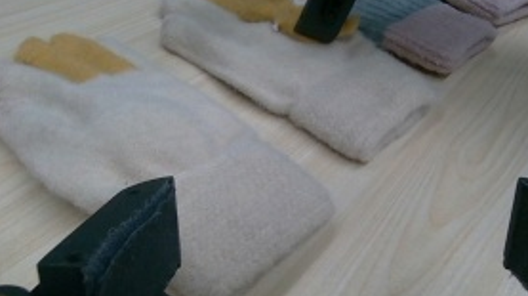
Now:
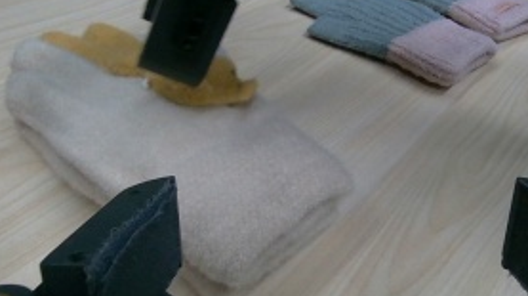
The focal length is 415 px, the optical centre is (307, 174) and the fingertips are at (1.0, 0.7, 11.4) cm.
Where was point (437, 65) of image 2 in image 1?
[435, 52]
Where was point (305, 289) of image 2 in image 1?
[301, 292]
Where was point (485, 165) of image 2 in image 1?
[486, 155]
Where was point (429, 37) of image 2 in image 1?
[426, 22]
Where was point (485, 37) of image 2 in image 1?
[483, 21]
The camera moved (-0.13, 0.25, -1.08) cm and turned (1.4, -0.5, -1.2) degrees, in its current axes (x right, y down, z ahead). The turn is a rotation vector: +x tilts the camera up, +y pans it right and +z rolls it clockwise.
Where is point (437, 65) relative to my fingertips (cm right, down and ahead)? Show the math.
Same point in image 1: (435, 52)
Lens distortion: small
Corrected for the turn = (435, 52) rotated by (-1.4, 0.5, 1.2) degrees = (441, 65)
Shift in x = 441 - 437 = 4 px, too small to triangulate
Depth by eye ≈ 27.1 cm
Right of the camera = (x - centre x) × depth / focal length = (437 - 307) × 27.1 / 415 = 8.5 cm
Down from the camera = (y - centre y) × depth / focal length = (65 - 174) × 27.1 / 415 = -7.1 cm
From the fingertips = (right, down, depth) - fingertips = (8.5, -7.1, 27.1) - (1.0, 0.7, 11.4) = (7.5, -7.8, 15.7) cm
If I closed now, would that point be between the fingertips? no
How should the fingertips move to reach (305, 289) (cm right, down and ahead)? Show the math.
Same point in image 1: (301, 292)
Lens distortion: small
Corrected for the turn = (301, 292) rotated by (-1.4, 0.5, 1.2) degrees = (302, 303)
Shift in y = 303 - 289 = 14 px
Pixels from centre = 303 - 174 = 129 px
Depth = (focal length × move down - pixels from centre × move ahead) / shift = (415 × 0.25 - 129 × (-1.08)) / 14 = (103.75 - (-139.32)) / 14 = 243.07 / 14 = 17.4 cm
Right of the camera = (x - centre x) × depth / focal length = (305 - 307) × 17.4 / 415 = -0.1 cm
Down from the camera = (y - centre y) × depth / focal length = (289 - 174) × 17.4 / 415 = 4.8 cm
From the fingertips = (right, down, depth) - fingertips = (-0.1, 4.8, 17.4) - (1.0, 0.7, 11.4) = (-1.1, 4.1, 6.0) cm
If I closed now, would that point be between the fingertips? no
